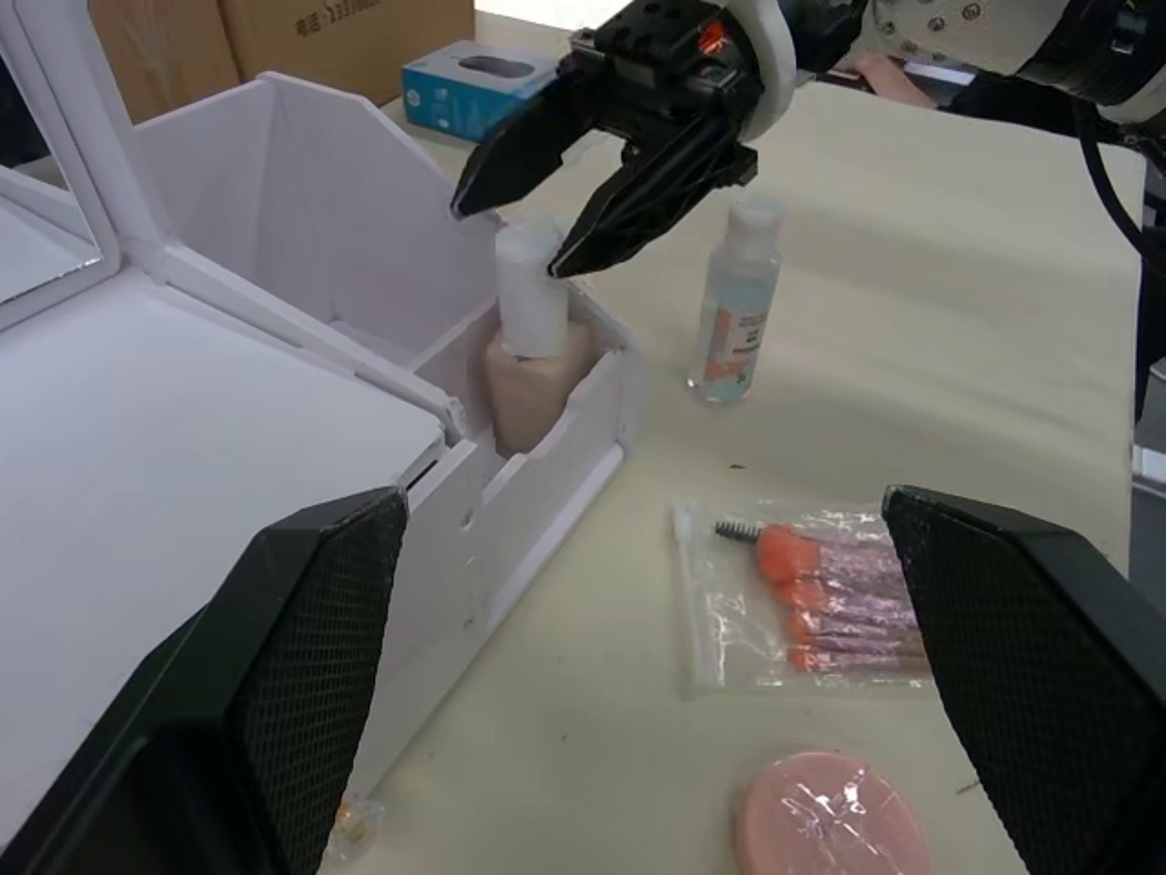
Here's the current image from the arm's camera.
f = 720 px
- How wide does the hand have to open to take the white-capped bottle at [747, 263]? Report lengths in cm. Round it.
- Looks like 3 cm.
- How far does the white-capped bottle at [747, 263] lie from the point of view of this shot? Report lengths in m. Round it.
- It's about 0.31 m away.
